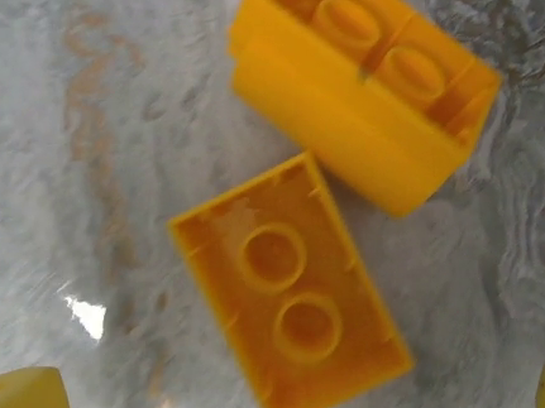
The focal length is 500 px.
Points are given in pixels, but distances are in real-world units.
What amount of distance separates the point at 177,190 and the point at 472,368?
3.30 inches

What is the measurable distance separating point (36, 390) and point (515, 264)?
10.5cm

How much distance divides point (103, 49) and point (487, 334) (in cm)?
11.6

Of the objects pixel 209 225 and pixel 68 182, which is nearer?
pixel 209 225

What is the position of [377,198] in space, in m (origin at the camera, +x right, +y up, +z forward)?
(0.021, 0.001, 0.096)

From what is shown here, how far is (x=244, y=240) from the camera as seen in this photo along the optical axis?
9.9 centimetres

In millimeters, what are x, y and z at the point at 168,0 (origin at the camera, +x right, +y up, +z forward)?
(-25, 49, 120)

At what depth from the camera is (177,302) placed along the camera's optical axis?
12.2cm

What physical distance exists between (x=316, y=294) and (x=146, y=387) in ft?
0.178

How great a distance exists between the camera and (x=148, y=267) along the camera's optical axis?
0.122 m

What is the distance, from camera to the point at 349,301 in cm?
9.8

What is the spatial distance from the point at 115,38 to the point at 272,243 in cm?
6.5

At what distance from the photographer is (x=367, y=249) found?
0.119 m

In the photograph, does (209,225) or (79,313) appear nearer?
(209,225)

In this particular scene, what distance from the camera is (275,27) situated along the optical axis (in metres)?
0.085

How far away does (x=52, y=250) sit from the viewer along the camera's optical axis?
4.88 inches

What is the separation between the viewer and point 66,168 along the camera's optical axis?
0.404ft

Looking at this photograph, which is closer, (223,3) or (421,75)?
(421,75)

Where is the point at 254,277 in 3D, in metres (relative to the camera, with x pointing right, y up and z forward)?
(-0.003, -0.015, 0.099)

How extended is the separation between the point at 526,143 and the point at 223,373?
0.303 feet

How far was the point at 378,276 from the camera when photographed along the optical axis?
0.119 m
